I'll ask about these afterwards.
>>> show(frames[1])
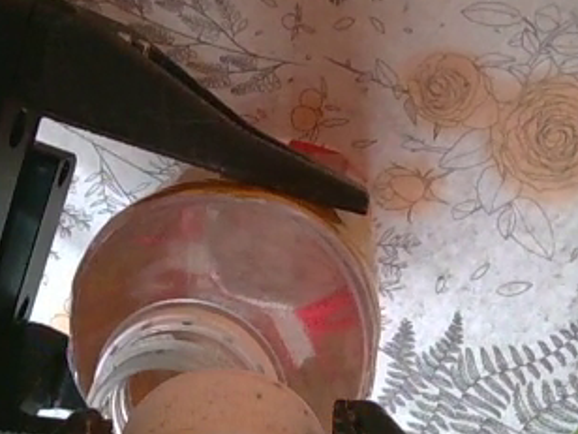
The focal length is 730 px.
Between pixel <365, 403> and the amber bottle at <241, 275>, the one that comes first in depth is pixel <365, 403>.
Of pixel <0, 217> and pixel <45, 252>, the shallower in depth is pixel <0, 217>.
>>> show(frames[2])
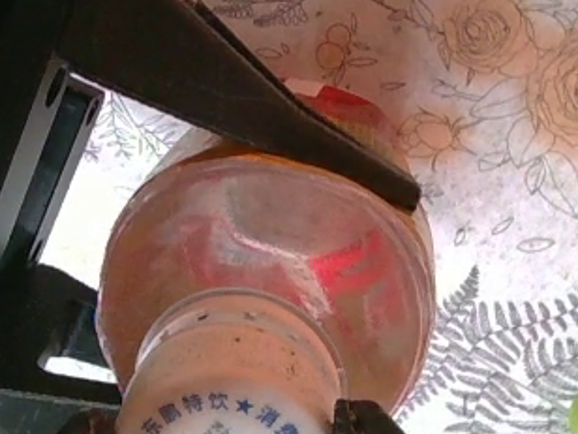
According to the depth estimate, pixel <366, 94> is 26.4 cm from the camera.
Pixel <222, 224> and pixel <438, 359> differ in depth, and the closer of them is pixel <222, 224>.
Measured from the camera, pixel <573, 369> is 28.2 cm away.
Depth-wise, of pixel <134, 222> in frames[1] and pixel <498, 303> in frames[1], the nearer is pixel <134, 222> in frames[1].
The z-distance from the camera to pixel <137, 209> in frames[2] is 13.2 cm.
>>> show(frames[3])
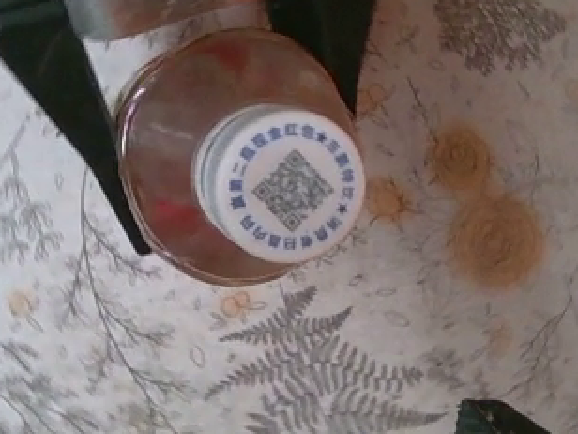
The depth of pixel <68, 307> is 31.8 cm.
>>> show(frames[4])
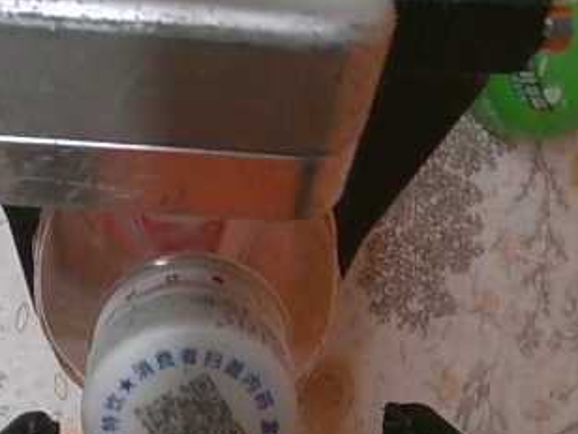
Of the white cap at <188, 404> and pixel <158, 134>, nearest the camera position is pixel <158, 134>.
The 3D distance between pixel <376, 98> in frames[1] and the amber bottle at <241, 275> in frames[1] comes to 15.3 cm.
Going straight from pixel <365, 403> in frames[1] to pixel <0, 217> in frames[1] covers 9.3 cm.
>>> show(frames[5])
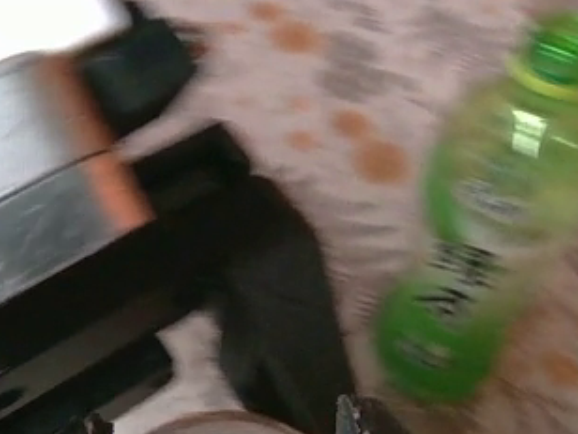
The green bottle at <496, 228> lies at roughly 28.3 cm from the camera.
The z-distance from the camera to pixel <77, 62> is 8.5 cm.
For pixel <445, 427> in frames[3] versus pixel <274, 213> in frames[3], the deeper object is pixel <445, 427> in frames[3].
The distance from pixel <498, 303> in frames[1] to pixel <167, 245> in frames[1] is 17.6 cm.
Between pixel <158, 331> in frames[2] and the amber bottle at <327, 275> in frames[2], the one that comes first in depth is pixel <158, 331> in frames[2].
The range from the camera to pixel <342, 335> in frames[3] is 33.8 cm.
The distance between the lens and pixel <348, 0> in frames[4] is 6.0 cm.
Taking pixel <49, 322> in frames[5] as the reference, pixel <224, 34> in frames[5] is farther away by 46.5 cm.
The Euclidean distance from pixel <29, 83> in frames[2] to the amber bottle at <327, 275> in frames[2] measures 6.2 cm.
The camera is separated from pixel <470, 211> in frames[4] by 37.4 cm.
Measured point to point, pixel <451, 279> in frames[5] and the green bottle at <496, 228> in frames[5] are 4.5 cm apart.
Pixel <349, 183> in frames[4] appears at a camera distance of 14.1 cm.
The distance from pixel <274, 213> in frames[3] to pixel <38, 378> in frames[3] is 22.5 cm.
